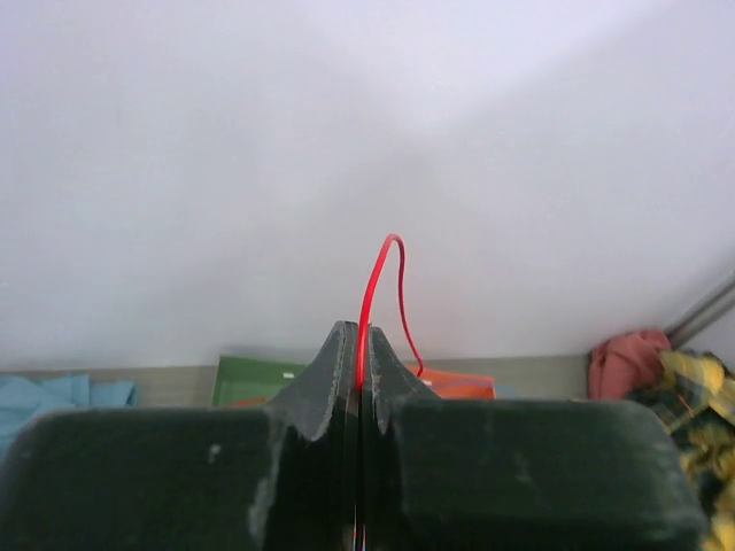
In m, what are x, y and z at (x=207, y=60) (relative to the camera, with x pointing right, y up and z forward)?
(-0.117, 0.158, 0.325)

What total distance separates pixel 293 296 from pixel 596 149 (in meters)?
0.37

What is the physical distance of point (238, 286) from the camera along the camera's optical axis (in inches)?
20.39

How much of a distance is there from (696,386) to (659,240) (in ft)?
0.65

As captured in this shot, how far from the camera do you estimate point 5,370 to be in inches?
22.49

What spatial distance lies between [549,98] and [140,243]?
1.341 ft

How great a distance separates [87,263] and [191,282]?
0.10 meters

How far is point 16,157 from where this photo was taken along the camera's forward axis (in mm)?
358

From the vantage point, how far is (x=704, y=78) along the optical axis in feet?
1.31

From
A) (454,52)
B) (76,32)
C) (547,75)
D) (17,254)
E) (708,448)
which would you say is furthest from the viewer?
(708,448)

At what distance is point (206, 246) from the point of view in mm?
463

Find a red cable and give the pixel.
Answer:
(371,282)

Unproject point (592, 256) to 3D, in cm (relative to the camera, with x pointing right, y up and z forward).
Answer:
(28.7, 2.7, 57.6)

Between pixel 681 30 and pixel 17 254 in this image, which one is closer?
pixel 681 30

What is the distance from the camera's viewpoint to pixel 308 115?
0.37m

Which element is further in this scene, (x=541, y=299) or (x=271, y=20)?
(x=541, y=299)

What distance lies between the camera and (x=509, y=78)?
1.225 ft

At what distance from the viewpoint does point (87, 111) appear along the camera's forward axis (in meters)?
0.34
